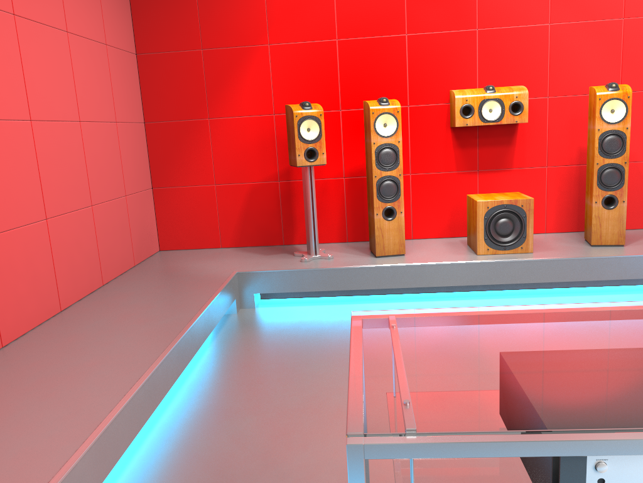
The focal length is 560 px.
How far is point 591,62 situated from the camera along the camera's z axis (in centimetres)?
395

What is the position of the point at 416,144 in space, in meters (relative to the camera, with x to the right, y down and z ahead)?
(0.71, -0.72, 4.14)

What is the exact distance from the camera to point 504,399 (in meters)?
0.87

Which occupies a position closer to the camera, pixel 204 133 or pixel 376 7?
pixel 376 7

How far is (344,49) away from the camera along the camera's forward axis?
13.3ft

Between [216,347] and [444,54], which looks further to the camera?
[444,54]

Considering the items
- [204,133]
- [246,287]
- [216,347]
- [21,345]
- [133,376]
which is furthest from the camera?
[204,133]

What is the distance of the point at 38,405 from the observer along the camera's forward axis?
75.3 inches

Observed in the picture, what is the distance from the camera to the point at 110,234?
11.8ft

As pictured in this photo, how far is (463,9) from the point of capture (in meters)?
3.94

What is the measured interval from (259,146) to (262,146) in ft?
0.09

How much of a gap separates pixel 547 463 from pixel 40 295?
8.56 feet

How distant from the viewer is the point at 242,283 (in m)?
3.62

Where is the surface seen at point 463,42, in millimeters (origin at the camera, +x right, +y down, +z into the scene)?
(1012, -1420, 3979)

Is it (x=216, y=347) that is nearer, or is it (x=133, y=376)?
(x=133, y=376)

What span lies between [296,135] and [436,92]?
3.82 ft

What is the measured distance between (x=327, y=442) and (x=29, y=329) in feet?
5.28

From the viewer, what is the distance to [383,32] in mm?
4001

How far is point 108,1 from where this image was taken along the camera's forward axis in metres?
3.72

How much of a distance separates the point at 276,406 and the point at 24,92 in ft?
6.41

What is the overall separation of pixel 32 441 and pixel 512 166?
11.6ft

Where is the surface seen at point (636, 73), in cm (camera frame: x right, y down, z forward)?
(223, -119, 394)

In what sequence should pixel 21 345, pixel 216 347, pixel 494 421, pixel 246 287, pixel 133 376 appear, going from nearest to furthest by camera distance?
pixel 494 421
pixel 133 376
pixel 21 345
pixel 216 347
pixel 246 287
